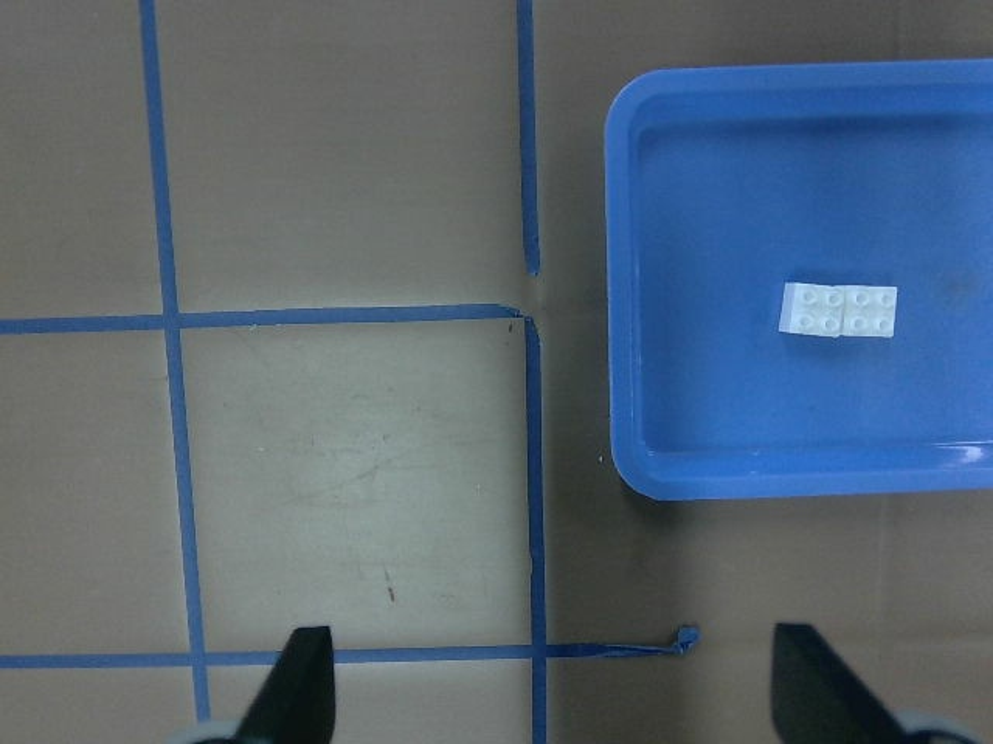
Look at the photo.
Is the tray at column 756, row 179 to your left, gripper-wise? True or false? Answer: False
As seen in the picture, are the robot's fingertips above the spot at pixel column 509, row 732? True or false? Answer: True.
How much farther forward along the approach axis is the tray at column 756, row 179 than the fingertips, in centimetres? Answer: Approx. 32.4cm.
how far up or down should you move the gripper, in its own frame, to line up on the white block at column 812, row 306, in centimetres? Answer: Shift 6.9cm up.
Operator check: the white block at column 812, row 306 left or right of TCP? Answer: It's right for the white block at column 812, row 306.
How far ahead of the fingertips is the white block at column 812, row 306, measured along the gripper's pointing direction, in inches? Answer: About 12.1in.
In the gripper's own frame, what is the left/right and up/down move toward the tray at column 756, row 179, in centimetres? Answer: Move the gripper 15.4cm right and 15.2cm up.
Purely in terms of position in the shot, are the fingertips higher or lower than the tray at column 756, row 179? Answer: In the shot, the fingertips appear lower than the tray at column 756, row 179.
